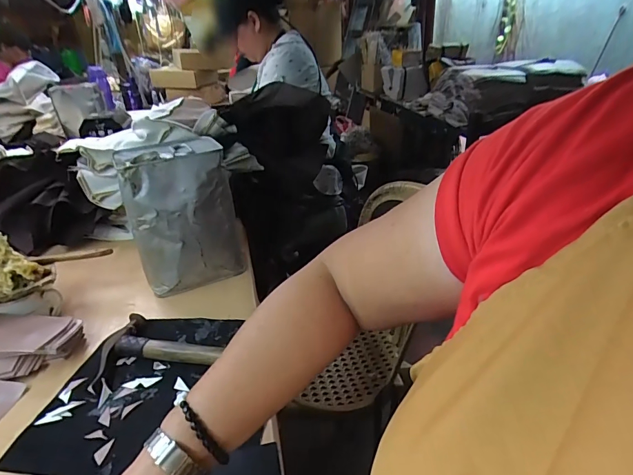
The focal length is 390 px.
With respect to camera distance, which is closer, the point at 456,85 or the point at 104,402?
the point at 104,402

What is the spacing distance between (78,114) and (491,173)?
154.6cm

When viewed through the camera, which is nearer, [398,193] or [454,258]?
[454,258]

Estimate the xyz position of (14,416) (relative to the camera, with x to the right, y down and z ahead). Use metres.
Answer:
(-0.347, 0.205, 0.450)

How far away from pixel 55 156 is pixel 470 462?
873 millimetres

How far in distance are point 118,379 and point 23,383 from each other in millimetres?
114

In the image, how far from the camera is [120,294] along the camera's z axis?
65.0 cm

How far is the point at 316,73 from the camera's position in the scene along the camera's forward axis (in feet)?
3.766

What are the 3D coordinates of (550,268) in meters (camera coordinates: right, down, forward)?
(0.105, 0.014, 0.171)

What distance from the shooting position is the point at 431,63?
2354mm

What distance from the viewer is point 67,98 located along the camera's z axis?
1353mm

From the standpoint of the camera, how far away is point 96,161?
763mm

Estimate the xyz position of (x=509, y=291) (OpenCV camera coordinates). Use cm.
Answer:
(9.4, 2.6, 18.6)

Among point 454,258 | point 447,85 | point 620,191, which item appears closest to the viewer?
point 620,191

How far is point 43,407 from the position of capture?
18.15 inches

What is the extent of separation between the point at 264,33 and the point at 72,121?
29.79 inches

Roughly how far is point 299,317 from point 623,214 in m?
0.230

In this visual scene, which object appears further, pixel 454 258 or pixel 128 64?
pixel 128 64

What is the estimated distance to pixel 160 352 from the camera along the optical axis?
0.509m

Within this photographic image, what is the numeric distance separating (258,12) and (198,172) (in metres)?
0.758

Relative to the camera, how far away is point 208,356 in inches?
19.51

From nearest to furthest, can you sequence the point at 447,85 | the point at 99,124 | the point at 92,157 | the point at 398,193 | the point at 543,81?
the point at 92,157
the point at 398,193
the point at 99,124
the point at 543,81
the point at 447,85

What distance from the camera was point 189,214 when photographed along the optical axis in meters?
0.593
